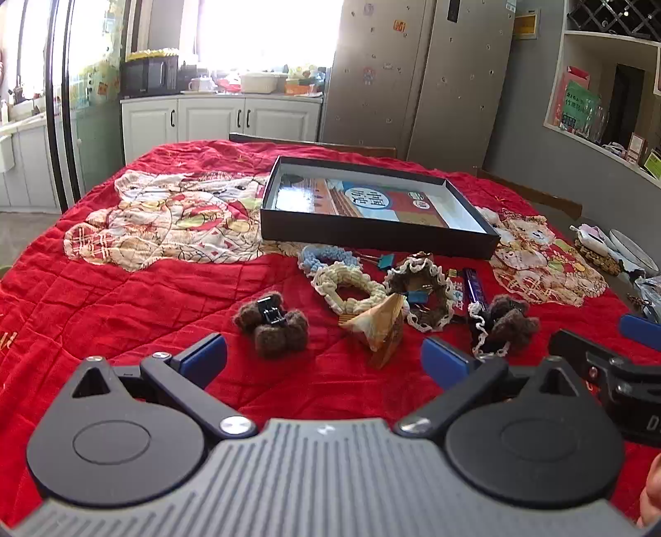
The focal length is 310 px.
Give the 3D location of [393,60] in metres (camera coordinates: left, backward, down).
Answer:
(-0.319, -1.232, -0.977)

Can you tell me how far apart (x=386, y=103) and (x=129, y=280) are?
144.5cm

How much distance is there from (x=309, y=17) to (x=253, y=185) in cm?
201.5

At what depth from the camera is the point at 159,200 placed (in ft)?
1.372

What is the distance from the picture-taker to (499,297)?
10.65 inches

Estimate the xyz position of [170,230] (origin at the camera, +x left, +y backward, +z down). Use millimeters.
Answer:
(201, -356, -41)

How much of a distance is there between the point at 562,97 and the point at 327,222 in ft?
4.571

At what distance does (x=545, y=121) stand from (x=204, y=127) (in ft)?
6.362

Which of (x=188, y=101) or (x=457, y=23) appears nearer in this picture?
(x=457, y=23)

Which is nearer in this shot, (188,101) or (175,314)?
(175,314)

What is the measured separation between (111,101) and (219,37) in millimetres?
919

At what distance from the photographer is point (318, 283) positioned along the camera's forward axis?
29.1 cm

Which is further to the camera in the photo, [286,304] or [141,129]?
[141,129]

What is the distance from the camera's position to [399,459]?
0.049 metres

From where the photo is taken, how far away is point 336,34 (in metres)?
1.155

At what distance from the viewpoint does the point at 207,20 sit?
5.377 ft

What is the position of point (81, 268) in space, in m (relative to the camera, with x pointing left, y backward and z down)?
(0.280, -0.268, 0.007)

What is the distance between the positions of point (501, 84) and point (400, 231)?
1.555 metres

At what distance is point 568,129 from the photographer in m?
0.947

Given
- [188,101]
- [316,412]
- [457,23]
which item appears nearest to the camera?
[316,412]

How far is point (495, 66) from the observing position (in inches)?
47.80

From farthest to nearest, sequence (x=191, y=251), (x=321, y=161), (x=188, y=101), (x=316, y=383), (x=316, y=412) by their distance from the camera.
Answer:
1. (x=188, y=101)
2. (x=321, y=161)
3. (x=191, y=251)
4. (x=316, y=383)
5. (x=316, y=412)

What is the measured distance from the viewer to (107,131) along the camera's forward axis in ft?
5.369
